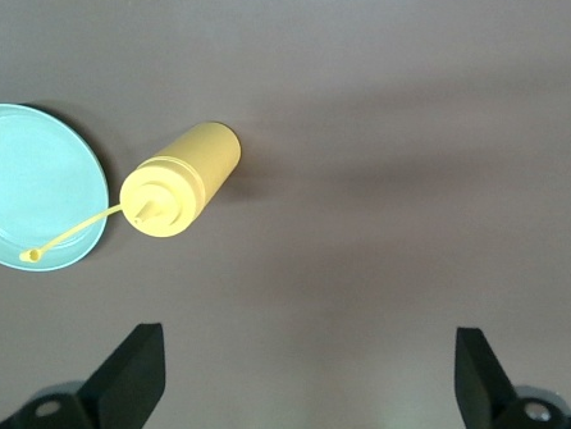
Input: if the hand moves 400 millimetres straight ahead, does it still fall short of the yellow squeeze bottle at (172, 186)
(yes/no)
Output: no
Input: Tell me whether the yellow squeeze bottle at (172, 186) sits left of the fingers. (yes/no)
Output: yes
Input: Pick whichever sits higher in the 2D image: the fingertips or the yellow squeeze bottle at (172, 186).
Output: the yellow squeeze bottle at (172, 186)
